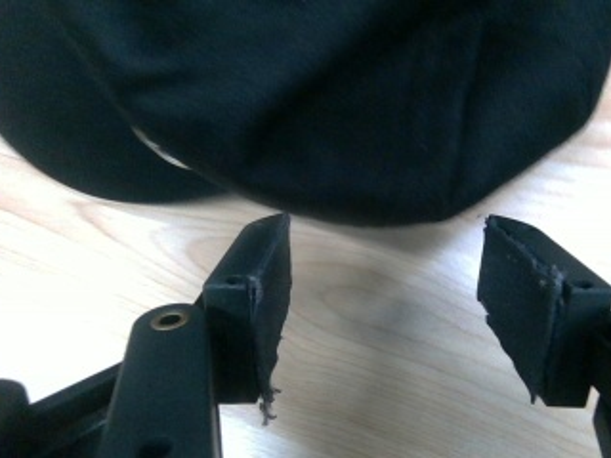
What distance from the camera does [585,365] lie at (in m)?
0.07

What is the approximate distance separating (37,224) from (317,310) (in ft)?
0.36

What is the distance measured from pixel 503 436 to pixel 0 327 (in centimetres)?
17.3

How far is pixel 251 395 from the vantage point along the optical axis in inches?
3.06

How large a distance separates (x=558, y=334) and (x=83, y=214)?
0.16 metres

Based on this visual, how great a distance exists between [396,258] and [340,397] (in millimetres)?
53

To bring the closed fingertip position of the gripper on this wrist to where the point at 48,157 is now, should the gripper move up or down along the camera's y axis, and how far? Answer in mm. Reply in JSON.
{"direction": "up", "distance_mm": 34}

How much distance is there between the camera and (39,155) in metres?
0.17

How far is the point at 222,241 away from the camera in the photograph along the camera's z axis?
0.16 m

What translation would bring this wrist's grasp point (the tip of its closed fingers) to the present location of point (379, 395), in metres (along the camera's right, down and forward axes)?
(0.005, 0.049, 0.026)

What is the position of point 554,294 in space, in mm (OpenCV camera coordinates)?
(43, 11, 68)

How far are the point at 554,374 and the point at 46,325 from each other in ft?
0.51

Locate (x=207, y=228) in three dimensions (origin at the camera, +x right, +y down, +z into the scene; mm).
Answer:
(-37, 0, 161)

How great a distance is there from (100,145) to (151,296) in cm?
6.5

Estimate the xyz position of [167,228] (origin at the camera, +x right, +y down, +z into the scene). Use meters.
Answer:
(-0.052, 0.000, 0.162)

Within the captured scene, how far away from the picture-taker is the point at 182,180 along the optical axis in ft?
0.54

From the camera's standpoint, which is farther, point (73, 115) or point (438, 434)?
point (73, 115)

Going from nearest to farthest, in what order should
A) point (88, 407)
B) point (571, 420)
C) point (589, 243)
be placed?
1. point (88, 407)
2. point (571, 420)
3. point (589, 243)

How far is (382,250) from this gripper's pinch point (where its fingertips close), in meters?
0.04

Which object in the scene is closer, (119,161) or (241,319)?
(241,319)

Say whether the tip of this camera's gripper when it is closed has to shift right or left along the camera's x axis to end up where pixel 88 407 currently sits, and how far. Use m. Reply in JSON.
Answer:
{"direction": "left", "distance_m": 0.053}

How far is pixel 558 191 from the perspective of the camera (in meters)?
0.16

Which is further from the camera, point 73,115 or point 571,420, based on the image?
point 73,115

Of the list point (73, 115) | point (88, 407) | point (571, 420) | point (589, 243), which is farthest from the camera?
point (73, 115)

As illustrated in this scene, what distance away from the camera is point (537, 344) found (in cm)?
7.3

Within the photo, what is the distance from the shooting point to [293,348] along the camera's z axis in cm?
14.4

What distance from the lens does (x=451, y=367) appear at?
0.14 metres
